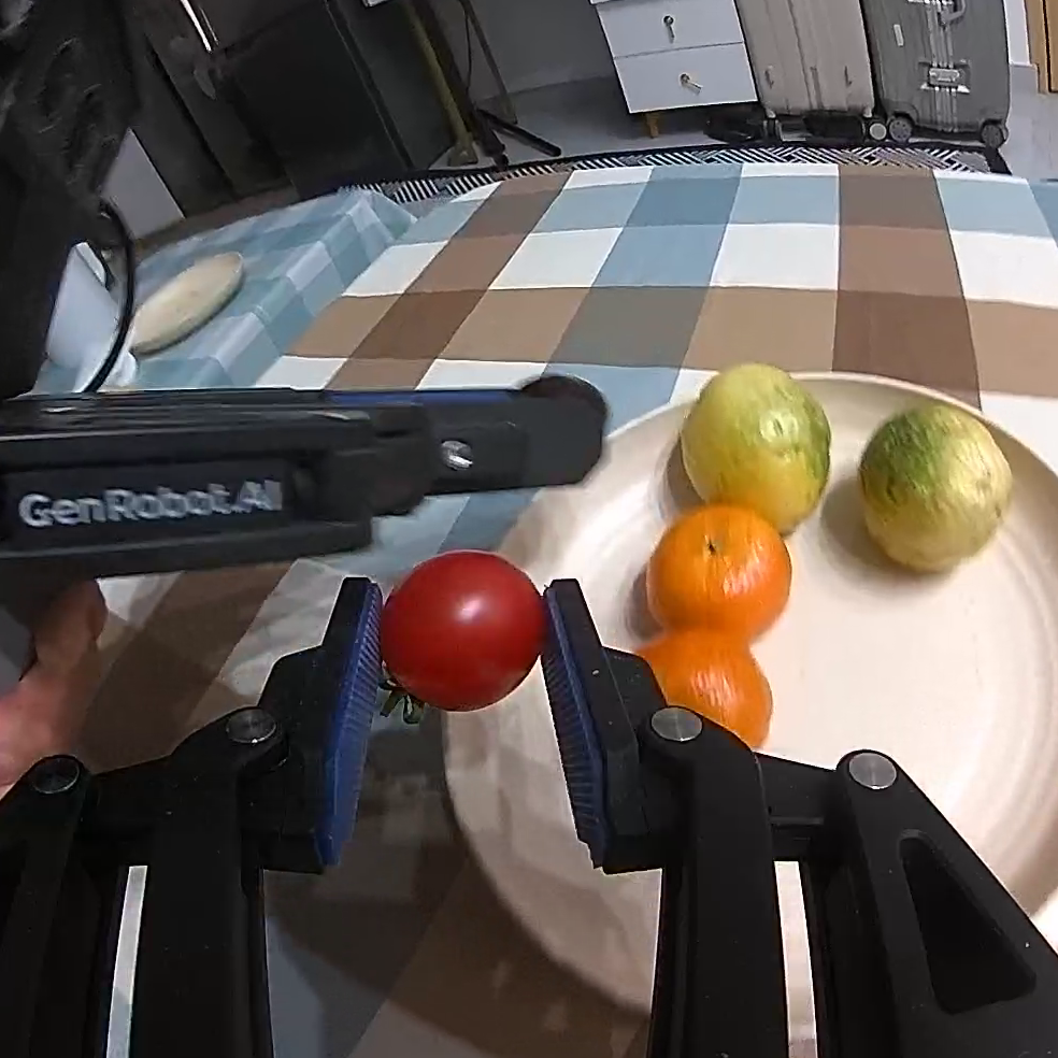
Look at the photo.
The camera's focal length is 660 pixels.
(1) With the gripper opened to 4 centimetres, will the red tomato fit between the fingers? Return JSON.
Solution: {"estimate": true}
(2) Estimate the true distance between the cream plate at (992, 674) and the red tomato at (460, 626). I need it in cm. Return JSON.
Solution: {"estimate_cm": 15.4}
